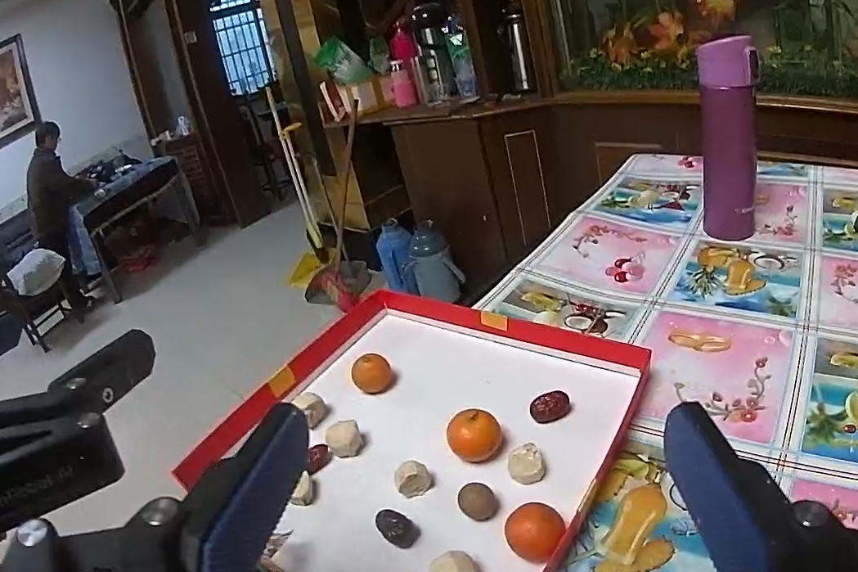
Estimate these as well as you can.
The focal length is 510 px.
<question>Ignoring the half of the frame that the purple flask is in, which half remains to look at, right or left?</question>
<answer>left</answer>
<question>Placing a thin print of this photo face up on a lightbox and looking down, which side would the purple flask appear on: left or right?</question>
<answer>right</answer>
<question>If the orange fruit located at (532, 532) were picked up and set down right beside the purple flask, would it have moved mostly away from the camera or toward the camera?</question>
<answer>away from the camera</answer>
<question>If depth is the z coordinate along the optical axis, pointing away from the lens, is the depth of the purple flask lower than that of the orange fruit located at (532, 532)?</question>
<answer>no</answer>
